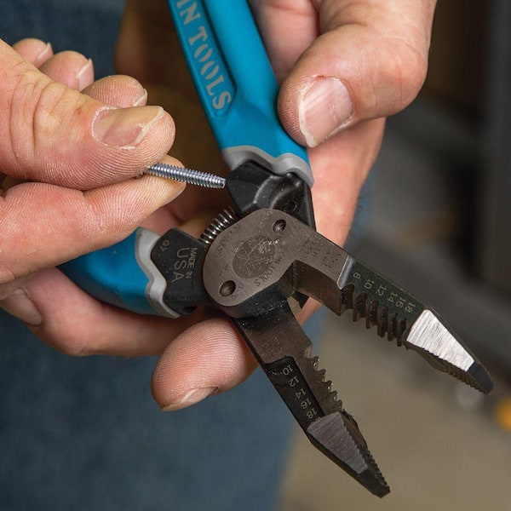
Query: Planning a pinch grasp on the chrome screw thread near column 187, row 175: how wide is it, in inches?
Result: 0.1 in
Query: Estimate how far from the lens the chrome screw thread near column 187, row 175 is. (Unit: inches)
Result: 10.7 in
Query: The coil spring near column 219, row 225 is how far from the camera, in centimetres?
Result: 29.3 cm
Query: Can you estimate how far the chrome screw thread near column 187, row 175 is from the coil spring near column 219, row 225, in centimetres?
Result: 2.5 cm
